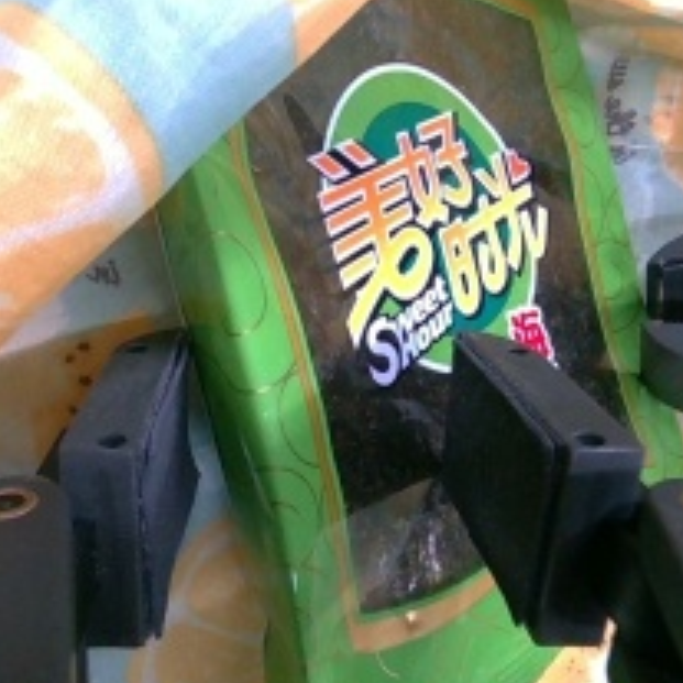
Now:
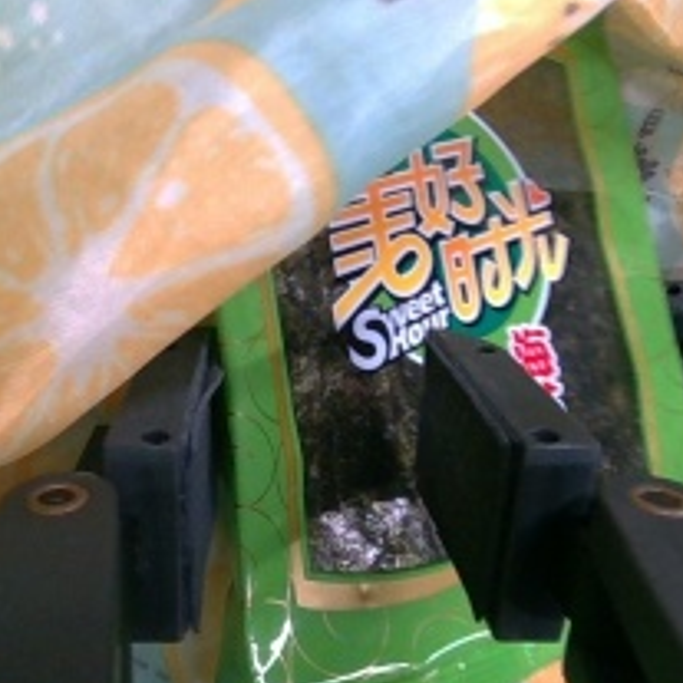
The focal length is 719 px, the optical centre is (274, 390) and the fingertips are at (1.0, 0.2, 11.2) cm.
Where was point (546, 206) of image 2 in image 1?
[526, 177]
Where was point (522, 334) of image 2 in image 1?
[520, 318]
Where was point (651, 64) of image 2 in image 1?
[605, 20]
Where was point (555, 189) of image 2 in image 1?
[534, 158]
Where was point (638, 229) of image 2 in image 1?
[608, 191]
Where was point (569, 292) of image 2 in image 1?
[552, 267]
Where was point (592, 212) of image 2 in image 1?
[568, 179]
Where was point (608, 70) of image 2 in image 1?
[568, 26]
